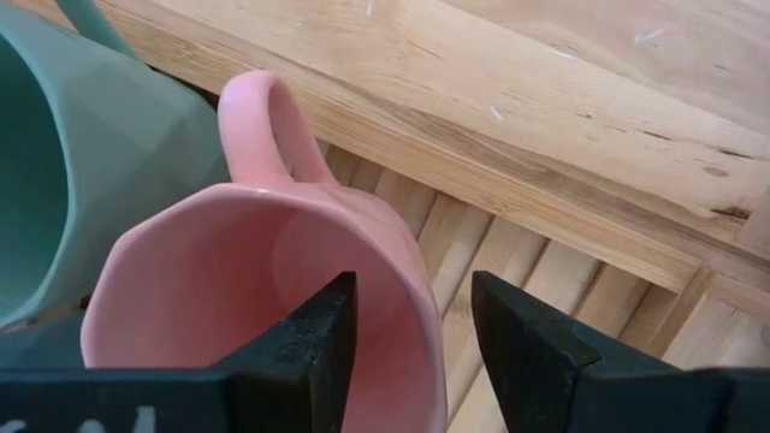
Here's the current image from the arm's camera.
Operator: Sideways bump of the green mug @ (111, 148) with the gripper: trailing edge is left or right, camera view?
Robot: right
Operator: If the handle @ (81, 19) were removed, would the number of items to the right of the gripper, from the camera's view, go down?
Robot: no
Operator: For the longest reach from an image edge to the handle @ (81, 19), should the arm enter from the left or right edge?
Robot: right
